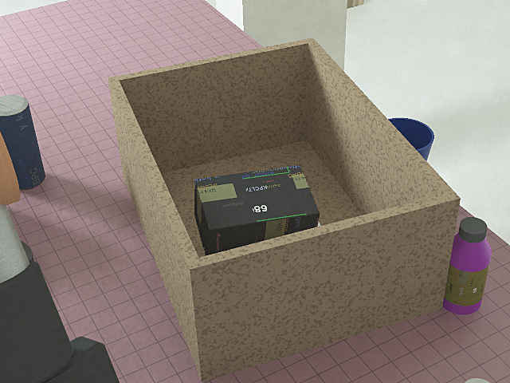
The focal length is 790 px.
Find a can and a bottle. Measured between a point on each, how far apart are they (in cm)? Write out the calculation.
Can: pixel (21, 140), depth ~ 110.5 cm
Bottle: pixel (468, 267), depth ~ 89.7 cm
Offset across the image ~ 58.7 cm
Depth offset = 110.5 - 89.7 = 20.8 cm
Straight-line distance = sqrt(offset across the image**2 + depth offset**2) = sqrt(58.7**2 + 20.8**2) = 62.3 cm
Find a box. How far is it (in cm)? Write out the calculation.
Position in the image: (253, 207)
Edge pixels: (195, 218), (309, 189)
Apparent size = sqrt((309 - 195)**2 + (218 - 189)**2) = 118 px
Physical size ~ 13.8 cm
Distance from the camera = focal length * physical size / apparent size = 790 * 13.8 / 118 = 92.4 cm
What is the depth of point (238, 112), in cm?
116.0
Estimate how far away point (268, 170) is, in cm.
93.7
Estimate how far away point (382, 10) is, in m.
3.367
